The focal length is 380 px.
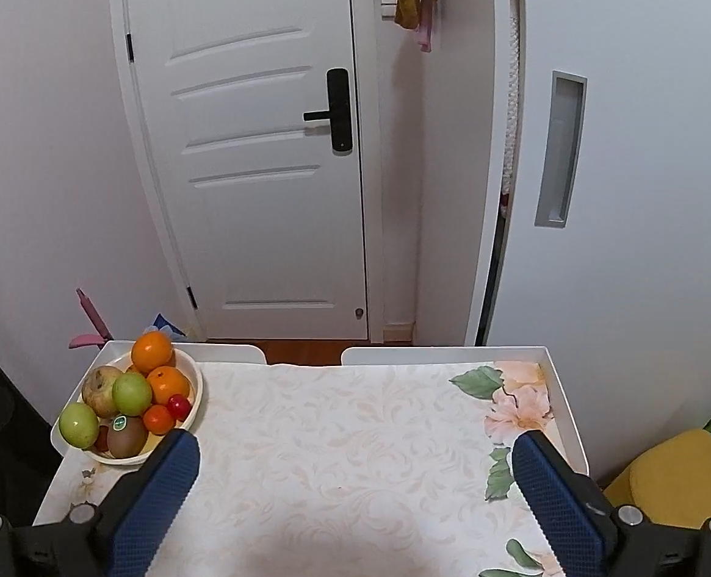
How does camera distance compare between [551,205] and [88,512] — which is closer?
[88,512]

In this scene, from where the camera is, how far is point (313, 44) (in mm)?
956

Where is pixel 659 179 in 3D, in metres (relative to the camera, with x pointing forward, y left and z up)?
(0.370, -0.412, 0.164)

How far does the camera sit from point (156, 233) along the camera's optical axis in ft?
4.313

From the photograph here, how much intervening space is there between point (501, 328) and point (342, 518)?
354mm

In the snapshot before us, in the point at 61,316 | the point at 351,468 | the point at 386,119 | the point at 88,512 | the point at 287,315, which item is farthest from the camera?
the point at 287,315

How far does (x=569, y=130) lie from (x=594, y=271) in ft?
0.698

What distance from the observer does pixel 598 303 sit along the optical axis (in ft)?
1.614

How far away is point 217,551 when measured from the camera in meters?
0.274

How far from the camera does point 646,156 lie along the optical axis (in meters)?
0.356

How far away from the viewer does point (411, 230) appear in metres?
1.301

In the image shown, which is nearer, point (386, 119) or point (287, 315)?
point (386, 119)

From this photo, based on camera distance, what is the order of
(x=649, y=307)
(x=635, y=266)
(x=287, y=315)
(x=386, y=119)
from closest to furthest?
(x=635, y=266) → (x=649, y=307) → (x=386, y=119) → (x=287, y=315)

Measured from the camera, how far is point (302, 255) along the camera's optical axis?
1.380 meters

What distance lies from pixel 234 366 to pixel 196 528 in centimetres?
23.2

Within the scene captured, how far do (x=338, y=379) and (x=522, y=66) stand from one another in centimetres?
43.2

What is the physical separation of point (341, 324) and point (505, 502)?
1.273 metres

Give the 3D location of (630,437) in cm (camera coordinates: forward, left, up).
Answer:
(71.7, -71.9, -36.3)

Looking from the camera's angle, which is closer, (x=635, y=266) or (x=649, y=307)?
(x=635, y=266)

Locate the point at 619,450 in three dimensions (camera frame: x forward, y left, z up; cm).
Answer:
(75.3, -71.9, -41.4)

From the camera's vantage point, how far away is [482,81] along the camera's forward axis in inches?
14.89

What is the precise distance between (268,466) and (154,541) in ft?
1.058

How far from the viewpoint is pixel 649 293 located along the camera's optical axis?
0.478 metres
